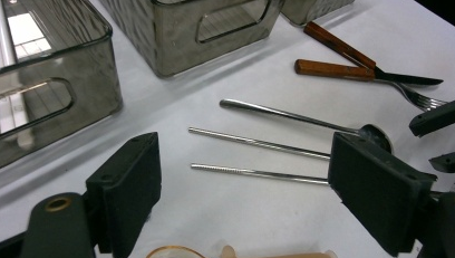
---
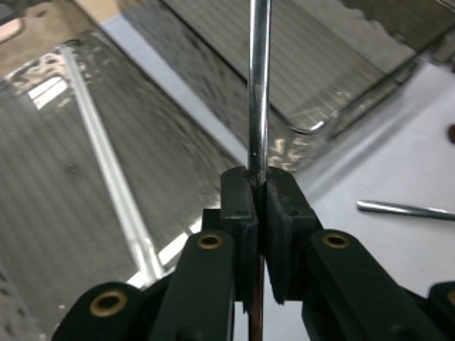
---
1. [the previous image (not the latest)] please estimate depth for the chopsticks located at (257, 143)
About 8.4 inches from the camera.
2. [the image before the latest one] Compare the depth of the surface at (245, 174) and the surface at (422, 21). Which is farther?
The surface at (422, 21) is the farther one.
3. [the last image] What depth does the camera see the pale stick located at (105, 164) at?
Roughly 9.6 inches.
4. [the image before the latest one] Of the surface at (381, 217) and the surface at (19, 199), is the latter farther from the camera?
Yep.
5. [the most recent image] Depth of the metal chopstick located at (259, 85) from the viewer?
3.4 inches from the camera.
